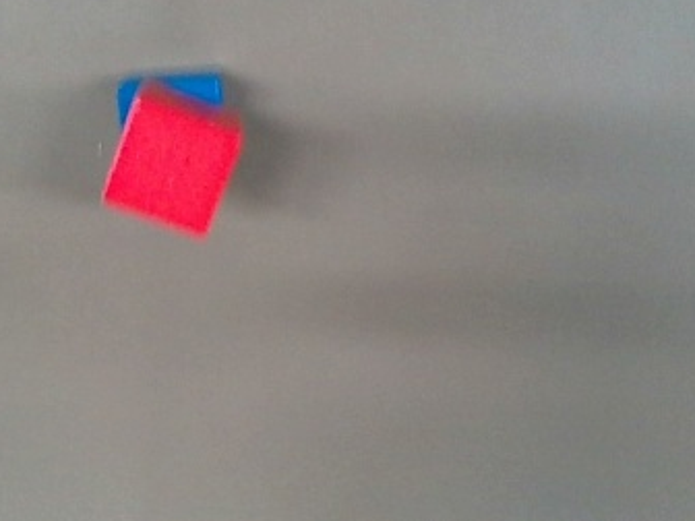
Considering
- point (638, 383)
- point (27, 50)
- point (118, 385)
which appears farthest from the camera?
point (638, 383)

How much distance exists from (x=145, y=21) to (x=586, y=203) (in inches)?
10.36

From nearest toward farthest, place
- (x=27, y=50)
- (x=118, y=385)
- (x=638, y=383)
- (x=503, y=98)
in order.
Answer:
1. (x=27, y=50)
2. (x=503, y=98)
3. (x=118, y=385)
4. (x=638, y=383)

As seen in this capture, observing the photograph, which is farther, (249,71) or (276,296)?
(276,296)

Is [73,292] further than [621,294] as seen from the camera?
No

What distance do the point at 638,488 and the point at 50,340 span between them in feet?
1.26

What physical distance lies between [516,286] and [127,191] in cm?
24.5

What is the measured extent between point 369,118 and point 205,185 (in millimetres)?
128

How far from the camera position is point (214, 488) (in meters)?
0.51

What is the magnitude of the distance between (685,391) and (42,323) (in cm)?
39.5

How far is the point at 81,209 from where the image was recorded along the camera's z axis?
0.43m

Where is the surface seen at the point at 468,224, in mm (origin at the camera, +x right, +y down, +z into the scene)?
(67, -21, 466)

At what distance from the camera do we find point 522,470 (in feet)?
1.73

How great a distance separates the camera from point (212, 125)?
13.39 inches

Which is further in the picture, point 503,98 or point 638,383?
point 638,383

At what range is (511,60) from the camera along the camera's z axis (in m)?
0.44

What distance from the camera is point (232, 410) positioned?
1.605 feet

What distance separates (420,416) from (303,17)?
0.820 ft

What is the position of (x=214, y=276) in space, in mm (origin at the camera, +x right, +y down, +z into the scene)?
(-78, 9, 458)

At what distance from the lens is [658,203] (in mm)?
476

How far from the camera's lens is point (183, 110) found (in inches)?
13.52

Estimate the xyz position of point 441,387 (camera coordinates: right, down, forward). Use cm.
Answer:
(5.6, 7.8, 50.1)

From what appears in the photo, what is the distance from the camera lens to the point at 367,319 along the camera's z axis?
0.48m
